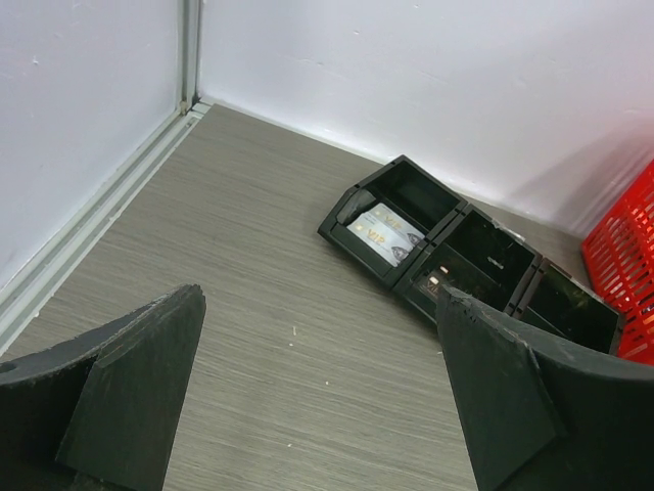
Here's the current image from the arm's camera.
<question>Next: depth of point (502, 261) minus depth of point (66, 321).</question>
<answer>Point (502, 261) sits 6.9 inches further back.</answer>
<question>Point (575, 309) and point (141, 287): distance?</question>
<answer>Roughly 21.1 inches.</answer>
<question>What is the direct line distance between point (413, 137) and point (307, 428)?</question>
<answer>Close to 19.8 inches.</answer>
<question>At what distance from the camera does point (141, 287) appear?</question>
<answer>Its depth is about 16.7 inches.</answer>
<question>Where along the depth axis is point (575, 309), counting from the camera?</question>
<answer>Around 20.6 inches.</answer>
<question>Is point (307, 428) less than 30 inches out from the lens? (yes/no)</question>
<answer>Yes</answer>
<question>Can you tell how far point (413, 137) is from the camera?</question>
<answer>Looks like 27.1 inches.</answer>
<question>Say the depth of point (593, 138).</question>
<answer>Roughly 24.8 inches.</answer>
